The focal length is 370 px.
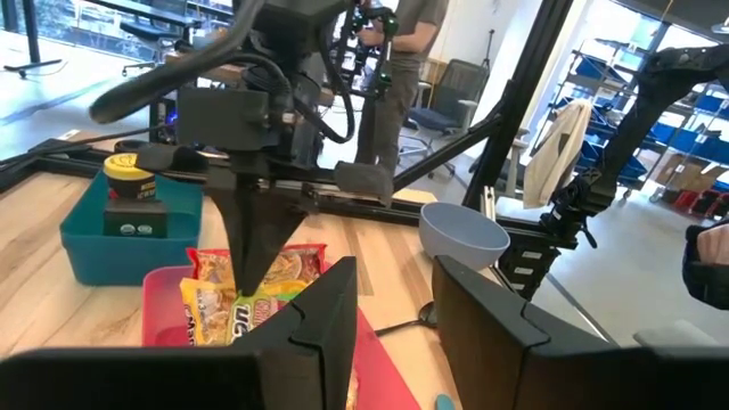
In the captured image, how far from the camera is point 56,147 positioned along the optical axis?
0.582 meters

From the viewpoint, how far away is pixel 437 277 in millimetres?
101

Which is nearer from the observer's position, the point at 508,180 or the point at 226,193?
the point at 226,193

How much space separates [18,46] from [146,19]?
1292 millimetres

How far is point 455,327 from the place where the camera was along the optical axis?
0.088 meters

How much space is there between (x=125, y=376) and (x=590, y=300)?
9.445ft

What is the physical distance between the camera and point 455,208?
0.659 meters

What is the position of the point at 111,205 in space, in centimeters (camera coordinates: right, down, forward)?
(-26.9, -0.3, 38.4)

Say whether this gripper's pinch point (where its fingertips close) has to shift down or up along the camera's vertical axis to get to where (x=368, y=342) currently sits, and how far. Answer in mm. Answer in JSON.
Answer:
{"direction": "down", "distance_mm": 101}

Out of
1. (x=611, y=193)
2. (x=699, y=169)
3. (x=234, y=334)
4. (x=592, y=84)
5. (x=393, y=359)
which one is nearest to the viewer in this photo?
(x=234, y=334)

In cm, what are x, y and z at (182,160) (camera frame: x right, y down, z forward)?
(-13.4, -3.5, 26.7)

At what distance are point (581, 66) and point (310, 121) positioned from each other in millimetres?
5111

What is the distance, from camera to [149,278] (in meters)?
0.324

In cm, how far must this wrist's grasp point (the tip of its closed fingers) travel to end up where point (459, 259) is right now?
47.5

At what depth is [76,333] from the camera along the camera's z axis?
0.334 m

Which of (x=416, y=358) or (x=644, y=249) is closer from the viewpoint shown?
(x=416, y=358)

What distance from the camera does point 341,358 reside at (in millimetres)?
74

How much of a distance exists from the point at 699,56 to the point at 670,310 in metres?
2.748

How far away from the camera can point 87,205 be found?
0.398 m

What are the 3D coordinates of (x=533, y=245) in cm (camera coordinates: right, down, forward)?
(35.6, 7.8, 78.5)

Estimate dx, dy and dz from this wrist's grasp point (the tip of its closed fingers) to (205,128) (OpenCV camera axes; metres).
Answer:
(-0.100, -0.064, 0.095)

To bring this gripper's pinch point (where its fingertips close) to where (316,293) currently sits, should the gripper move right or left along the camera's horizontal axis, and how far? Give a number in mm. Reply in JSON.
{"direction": "left", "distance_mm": 21}

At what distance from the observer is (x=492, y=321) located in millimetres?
69

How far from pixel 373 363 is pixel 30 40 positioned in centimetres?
492.5

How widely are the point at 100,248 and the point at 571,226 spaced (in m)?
0.828

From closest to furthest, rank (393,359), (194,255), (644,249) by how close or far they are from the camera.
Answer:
(194,255)
(393,359)
(644,249)

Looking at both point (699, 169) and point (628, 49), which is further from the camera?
point (699, 169)
